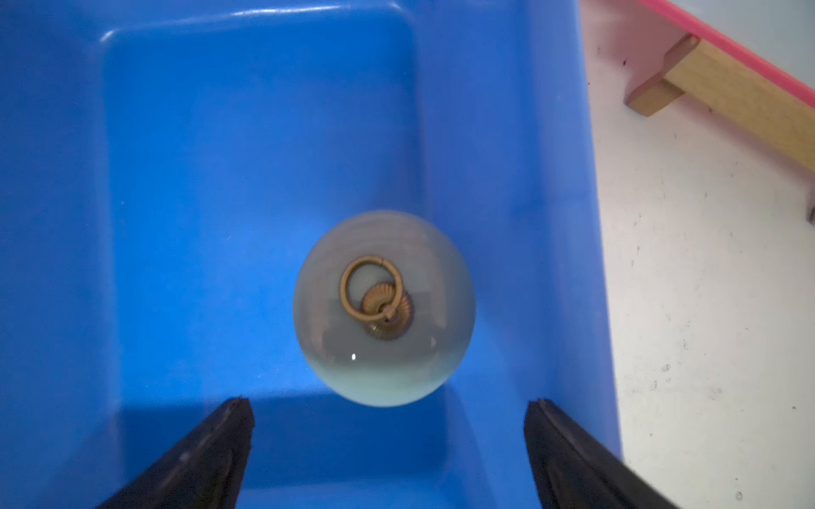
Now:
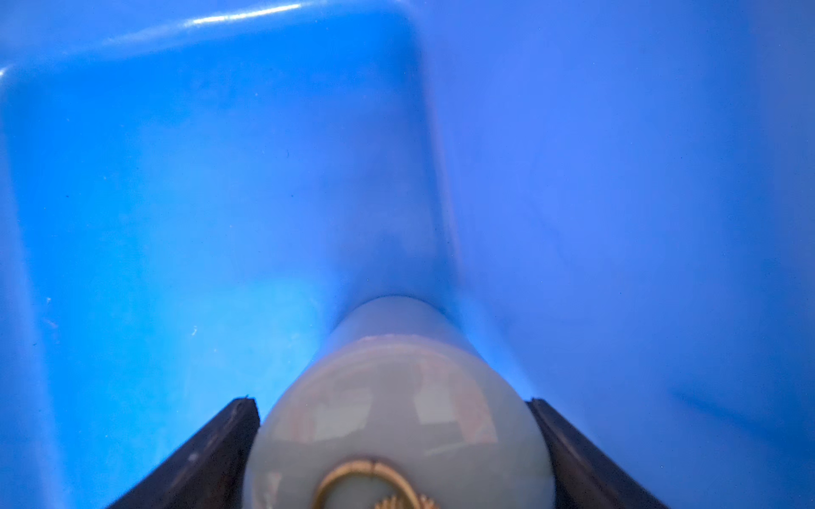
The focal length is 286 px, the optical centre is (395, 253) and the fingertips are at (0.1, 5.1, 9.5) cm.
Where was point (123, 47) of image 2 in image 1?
[194, 27]
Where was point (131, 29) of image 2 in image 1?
[203, 14]
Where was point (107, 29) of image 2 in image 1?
[185, 12]
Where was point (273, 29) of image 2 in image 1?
[308, 22]
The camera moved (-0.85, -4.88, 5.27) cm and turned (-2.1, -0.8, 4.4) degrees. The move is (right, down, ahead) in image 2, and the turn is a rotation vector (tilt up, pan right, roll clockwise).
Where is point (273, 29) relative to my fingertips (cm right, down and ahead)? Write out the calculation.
Same point in image 1: (308, 22)
Lens distortion: small, but non-square pixels can throw off triangulation
Depth by eye: about 15.4 cm
Right of the camera: about -6.6 cm
Down from the camera: about -11.3 cm
Offset = (right, down, depth) - fingertips = (-6.6, -11.3, 15.4) - (0.1, 5.1, 9.5) = (-6.7, -16.4, 5.9) cm
Between the fingers? no
